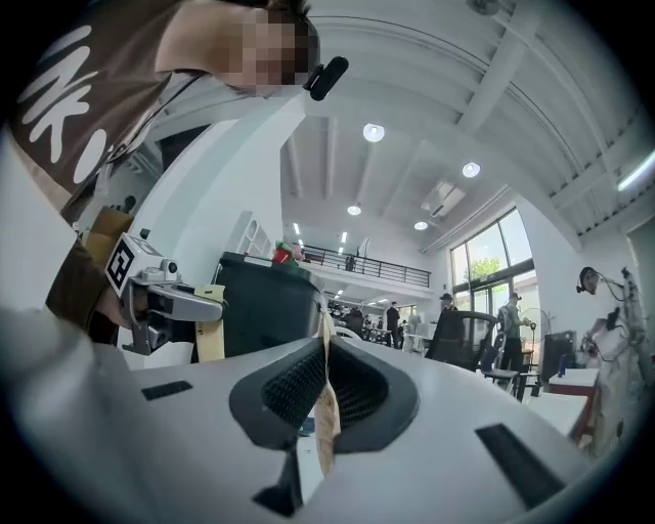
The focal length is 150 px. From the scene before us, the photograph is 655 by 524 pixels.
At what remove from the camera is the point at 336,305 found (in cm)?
671.6

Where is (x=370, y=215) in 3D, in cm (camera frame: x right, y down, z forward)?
(206.2, -217.4, 717.9)

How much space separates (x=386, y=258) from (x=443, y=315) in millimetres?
6484

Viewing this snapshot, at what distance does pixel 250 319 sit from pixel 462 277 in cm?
702.4

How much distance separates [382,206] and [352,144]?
3.069 meters

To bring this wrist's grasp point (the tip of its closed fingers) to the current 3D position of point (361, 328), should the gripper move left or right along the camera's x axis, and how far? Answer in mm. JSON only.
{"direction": "right", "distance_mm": 843}

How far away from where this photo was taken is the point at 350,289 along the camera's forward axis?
6.911 meters

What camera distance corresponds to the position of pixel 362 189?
6184 millimetres

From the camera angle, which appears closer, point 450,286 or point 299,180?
point 450,286

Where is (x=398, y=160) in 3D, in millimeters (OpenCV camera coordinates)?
(2448, -3495, 4573)

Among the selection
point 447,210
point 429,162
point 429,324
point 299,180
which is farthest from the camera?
point 299,180

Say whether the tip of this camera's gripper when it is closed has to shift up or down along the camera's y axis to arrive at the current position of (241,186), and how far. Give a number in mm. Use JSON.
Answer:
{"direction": "up", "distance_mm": 409}

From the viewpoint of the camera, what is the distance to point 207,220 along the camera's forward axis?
49.8cm

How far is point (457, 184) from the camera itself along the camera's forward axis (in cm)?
390.5

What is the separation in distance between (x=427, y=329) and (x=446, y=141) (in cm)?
508.3

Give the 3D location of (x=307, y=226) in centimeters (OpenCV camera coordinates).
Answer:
(-99.2, -160.8, 724.4)

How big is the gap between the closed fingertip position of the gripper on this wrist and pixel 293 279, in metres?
0.557

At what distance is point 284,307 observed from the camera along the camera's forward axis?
2.003 ft

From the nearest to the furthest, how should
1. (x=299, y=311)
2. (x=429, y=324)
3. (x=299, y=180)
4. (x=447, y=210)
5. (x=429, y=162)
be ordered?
1. (x=299, y=311)
2. (x=429, y=324)
3. (x=429, y=162)
4. (x=447, y=210)
5. (x=299, y=180)

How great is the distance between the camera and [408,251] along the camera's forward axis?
6847mm

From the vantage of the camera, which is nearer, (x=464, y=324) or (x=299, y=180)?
(x=464, y=324)

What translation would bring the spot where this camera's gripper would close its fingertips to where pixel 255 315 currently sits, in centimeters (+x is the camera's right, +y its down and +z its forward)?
(-29.3, 17.5, 47.6)

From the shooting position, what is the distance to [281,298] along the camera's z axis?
61.9cm

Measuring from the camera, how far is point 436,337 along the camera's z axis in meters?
0.676

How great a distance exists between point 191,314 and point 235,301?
0.520m

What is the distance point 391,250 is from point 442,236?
91.20 inches

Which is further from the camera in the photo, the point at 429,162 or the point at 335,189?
the point at 335,189
